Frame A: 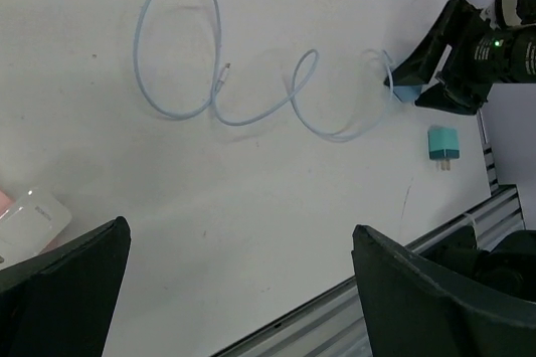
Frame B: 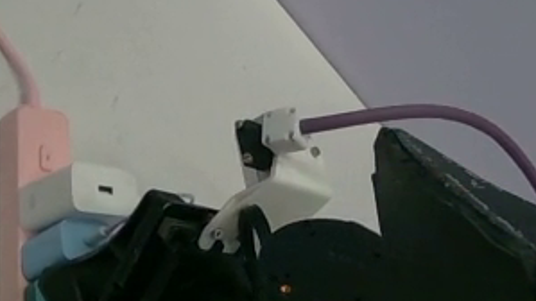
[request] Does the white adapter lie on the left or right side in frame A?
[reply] Left
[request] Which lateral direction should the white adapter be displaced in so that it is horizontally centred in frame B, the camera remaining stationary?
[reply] Right
